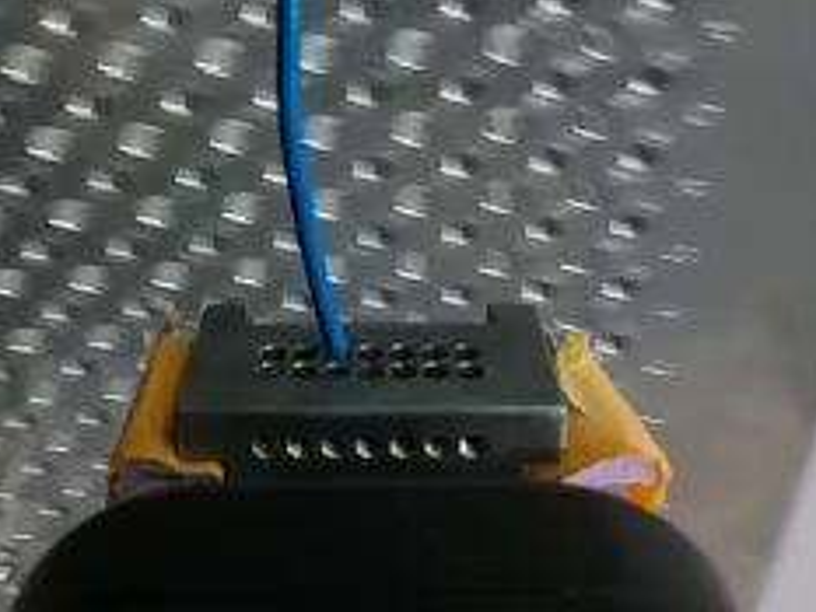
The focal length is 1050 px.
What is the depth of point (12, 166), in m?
0.235
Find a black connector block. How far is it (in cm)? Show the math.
Location: (436, 407)
Opposite edges: (183, 393), (558, 393)
Size in pixels = 558 - 183 = 375 px
Real size: about 4.0 cm
Depth = focal length * real size / size in pixels = 1050 * 4.0 / 375 = 11.2 cm
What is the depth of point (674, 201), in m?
0.246
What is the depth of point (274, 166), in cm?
23.7
